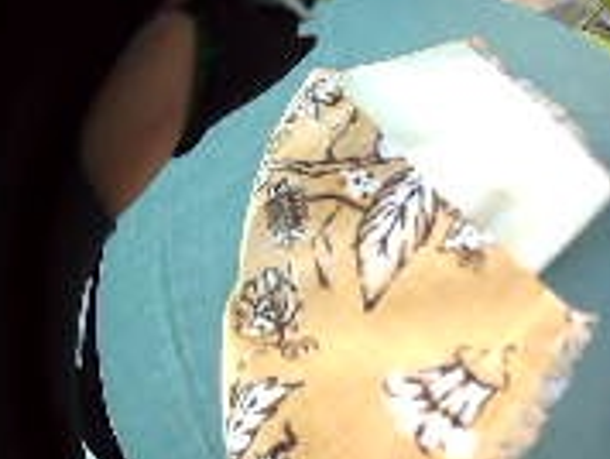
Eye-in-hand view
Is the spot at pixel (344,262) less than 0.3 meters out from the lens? Yes
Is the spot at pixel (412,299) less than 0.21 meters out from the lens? Yes
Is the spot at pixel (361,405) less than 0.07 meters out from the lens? No
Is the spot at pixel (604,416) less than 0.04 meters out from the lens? No
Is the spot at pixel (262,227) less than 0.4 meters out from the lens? Yes
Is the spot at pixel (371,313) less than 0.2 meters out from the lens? Yes
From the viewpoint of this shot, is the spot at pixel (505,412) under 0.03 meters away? No
